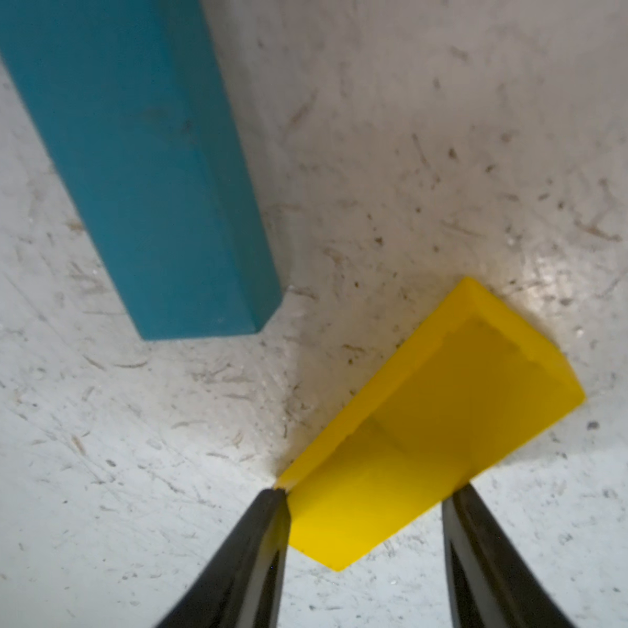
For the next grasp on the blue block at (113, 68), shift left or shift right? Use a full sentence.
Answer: Relative to my fingers, the blue block at (113, 68) is on my left.
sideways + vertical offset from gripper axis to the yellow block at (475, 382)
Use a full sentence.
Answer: To face the yellow block at (475, 382) head-on, the hand should translate 2.4 cm right and 4.5 cm up.
